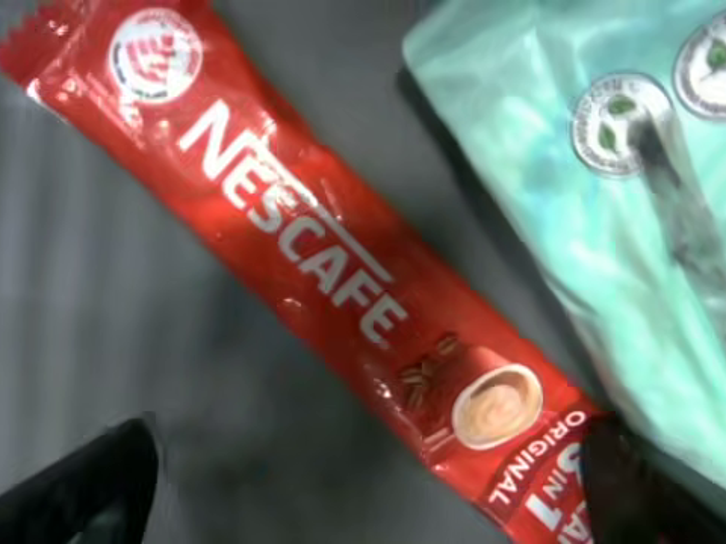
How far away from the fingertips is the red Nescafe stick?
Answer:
About 1.3 inches
